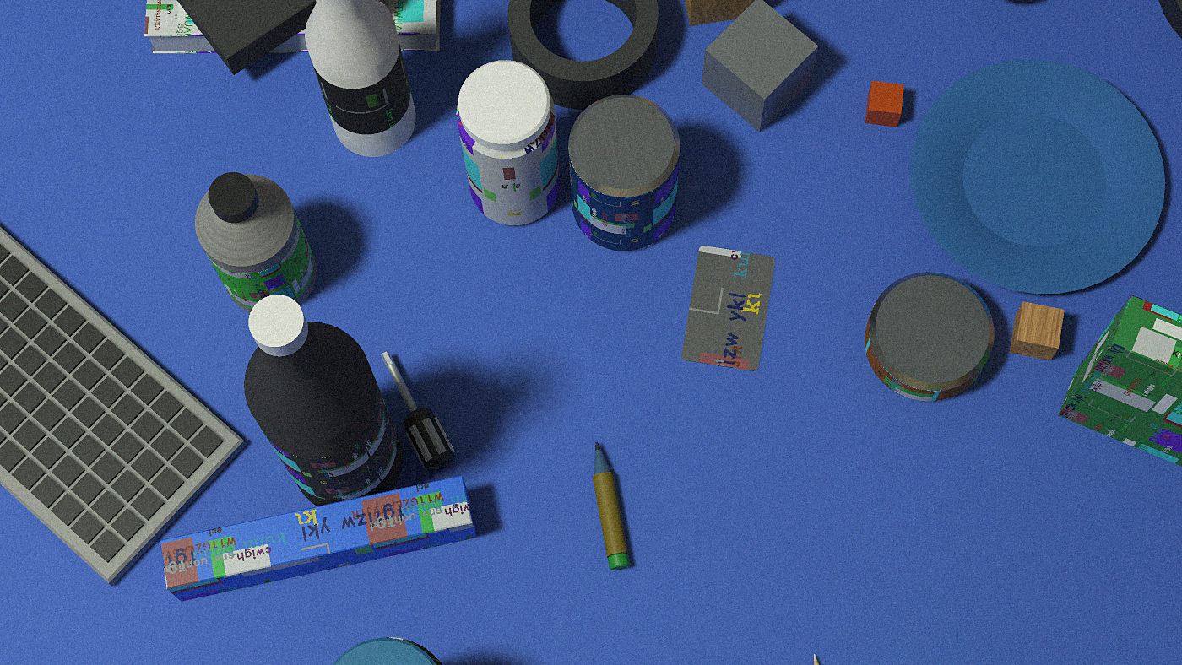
Operator: From where the camera stands, is the plate at (1037, 176) or the bottle at (319, 405) closer?
A. the plate B. the bottle
Robot: B
Operator: Say the depth of the block at (884, 104).
A. 0.59 meters B. 1.43 meters C. 0.92 meters
Robot: B
Operator: How far off is the spot at pixel (258, 235) from whoever took this picture?
A. 0.38 meters B. 1.31 meters C. 0.20 meters D. 0.70 meters
Robot: B
Operator: How far is the spot at pixel (194, 42) from me, looking through this camera?
A. 1.47 meters B. 2.87 meters C. 0.75 meters
Robot: A
Operator: how far apart the plate at (1037, 176) and the spot at pixel (194, 42)
A. 0.61 meters B. 0.35 meters C. 0.20 meters D. 1.09 meters
Robot: A
Operator: For this image, determine the depth of the spot at pixel (239, 559).
A. 2.86 meters B. 6.23 meters C. 0.60 meters D. 1.31 meters
Robot: D
Operator: How far does the spot at pixel (73, 385) lie from the point of view of this shot?
A. 1.38 meters B. 0.30 meters C. 0.65 meters
Robot: A
